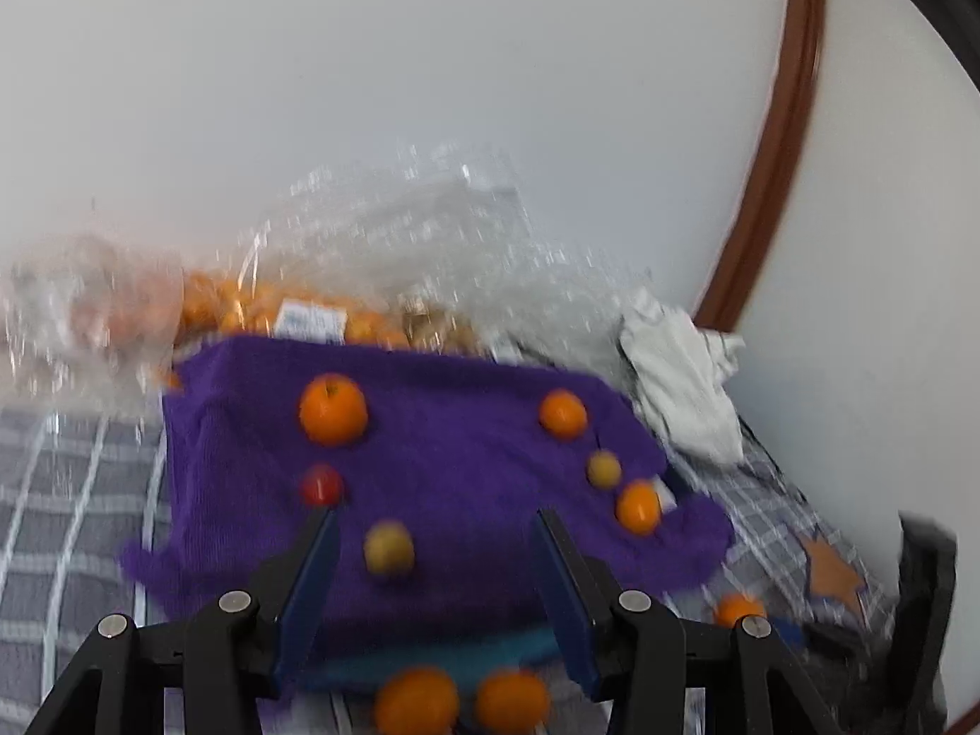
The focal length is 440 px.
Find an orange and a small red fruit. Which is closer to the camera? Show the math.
Orange: pixel (419, 702), depth ≈ 13.4 cm
Small red fruit: pixel (321, 488), depth ≈ 21.4 cm
Comparison: 13.4 < 21.4
Answer: orange
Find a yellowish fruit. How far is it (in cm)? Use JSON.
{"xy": [603, 469], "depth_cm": 30.0}
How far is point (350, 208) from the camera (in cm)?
36.8
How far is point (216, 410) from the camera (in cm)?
21.2
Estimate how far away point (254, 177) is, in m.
0.35
